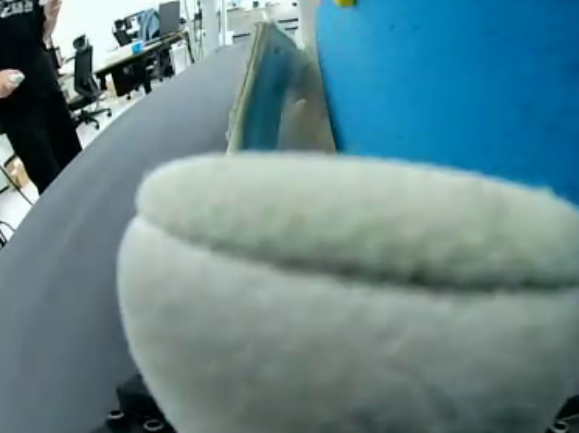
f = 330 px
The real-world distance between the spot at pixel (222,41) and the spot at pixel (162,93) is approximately 1719 mm.
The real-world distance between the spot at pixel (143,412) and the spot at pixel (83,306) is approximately 149 mm.
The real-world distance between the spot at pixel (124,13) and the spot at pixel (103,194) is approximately 4743 mm.
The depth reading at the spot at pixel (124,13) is 3440 mm.
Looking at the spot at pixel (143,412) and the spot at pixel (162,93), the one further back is the spot at pixel (162,93).
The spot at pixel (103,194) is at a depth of 281 mm.
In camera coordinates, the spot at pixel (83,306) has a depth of 177 mm.
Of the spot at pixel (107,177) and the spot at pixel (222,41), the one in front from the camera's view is the spot at pixel (107,177).
